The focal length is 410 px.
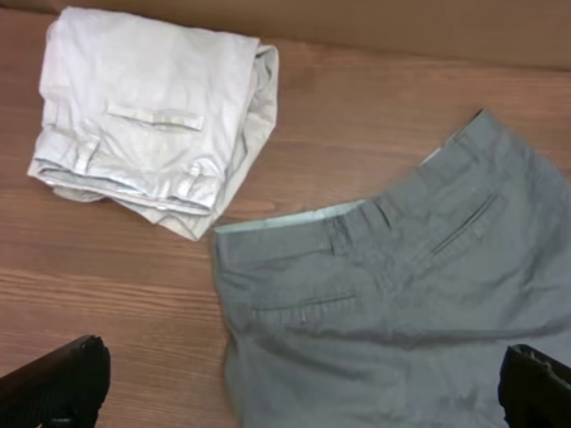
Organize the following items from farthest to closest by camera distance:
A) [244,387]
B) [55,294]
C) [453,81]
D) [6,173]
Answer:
[453,81] → [6,173] → [55,294] → [244,387]

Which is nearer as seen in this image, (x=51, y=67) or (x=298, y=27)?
(x=51, y=67)

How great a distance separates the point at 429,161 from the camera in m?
0.55

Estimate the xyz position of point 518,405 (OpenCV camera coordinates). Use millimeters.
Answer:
(50, 41, 85)

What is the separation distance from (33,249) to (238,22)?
40.2cm

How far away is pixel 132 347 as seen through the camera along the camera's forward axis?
19.39 inches

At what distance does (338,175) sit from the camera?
55.1 centimetres

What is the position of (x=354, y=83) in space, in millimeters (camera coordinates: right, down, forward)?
(99, -188, 589)

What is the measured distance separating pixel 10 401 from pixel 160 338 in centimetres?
45.5

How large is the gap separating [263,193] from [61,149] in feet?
0.80

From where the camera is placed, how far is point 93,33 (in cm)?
52.4

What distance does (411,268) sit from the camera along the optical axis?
514mm

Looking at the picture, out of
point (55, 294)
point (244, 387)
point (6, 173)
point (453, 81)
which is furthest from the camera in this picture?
point (453, 81)

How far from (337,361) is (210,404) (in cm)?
15.3

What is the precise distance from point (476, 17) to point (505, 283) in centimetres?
34.2

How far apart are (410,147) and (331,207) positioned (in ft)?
0.46

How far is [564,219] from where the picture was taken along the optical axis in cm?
52.2

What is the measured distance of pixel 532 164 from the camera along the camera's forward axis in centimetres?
55.1

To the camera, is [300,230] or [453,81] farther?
[453,81]

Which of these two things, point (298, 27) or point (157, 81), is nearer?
point (157, 81)

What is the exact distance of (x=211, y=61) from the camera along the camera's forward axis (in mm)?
526

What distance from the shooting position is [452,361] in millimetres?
471

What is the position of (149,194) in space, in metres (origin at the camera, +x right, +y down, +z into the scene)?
(-0.162, -0.023, 0.504)
